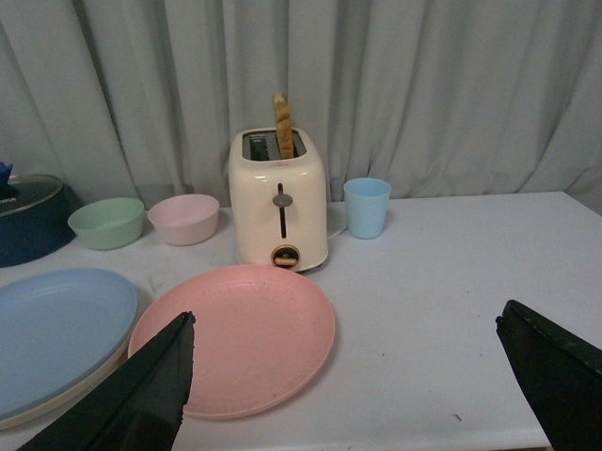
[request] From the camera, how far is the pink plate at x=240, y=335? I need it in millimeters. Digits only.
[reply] 449
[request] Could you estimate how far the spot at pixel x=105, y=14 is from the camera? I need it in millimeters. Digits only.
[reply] 553
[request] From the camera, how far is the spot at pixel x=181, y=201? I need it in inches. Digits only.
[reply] 27.6
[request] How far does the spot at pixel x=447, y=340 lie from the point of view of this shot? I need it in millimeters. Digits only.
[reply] 440
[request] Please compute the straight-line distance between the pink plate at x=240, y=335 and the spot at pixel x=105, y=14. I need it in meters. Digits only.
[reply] 0.510
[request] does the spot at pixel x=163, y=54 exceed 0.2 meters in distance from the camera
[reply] Yep
